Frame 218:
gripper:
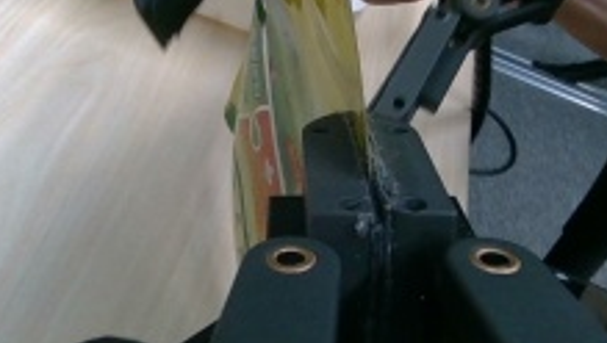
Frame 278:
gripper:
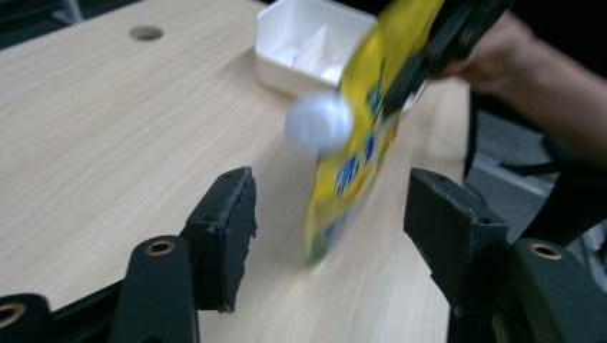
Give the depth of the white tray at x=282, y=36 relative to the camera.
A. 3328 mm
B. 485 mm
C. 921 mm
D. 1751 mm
B
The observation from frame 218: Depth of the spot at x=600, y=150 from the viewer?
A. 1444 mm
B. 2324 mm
A
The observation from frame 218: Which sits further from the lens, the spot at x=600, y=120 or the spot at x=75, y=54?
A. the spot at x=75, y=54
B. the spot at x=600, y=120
B
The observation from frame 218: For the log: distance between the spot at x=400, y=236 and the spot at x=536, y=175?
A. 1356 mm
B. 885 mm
A
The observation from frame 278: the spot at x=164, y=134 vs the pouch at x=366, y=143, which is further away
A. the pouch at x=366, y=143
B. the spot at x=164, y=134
B
